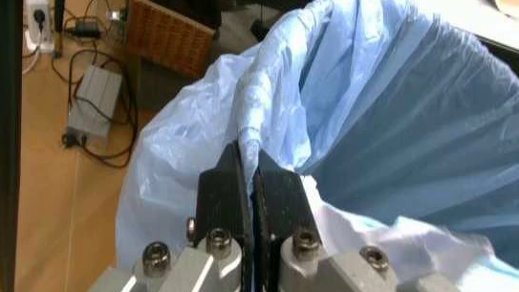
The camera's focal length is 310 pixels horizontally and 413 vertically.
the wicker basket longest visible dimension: 293mm.
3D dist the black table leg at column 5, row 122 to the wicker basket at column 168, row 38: 737mm.
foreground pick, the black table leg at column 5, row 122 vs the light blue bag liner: The light blue bag liner.
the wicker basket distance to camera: 1107mm.
